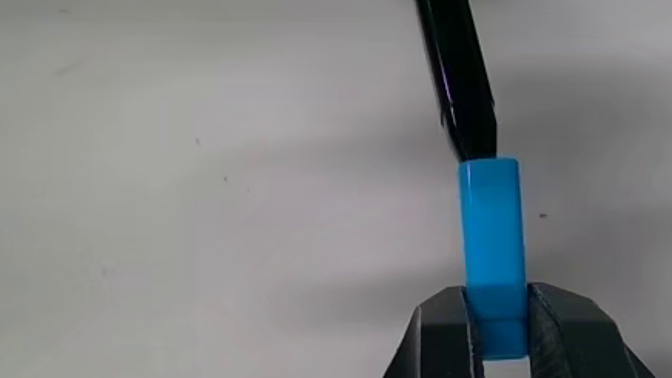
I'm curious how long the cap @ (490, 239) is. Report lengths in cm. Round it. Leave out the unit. 3
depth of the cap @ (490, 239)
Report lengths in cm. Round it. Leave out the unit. 10
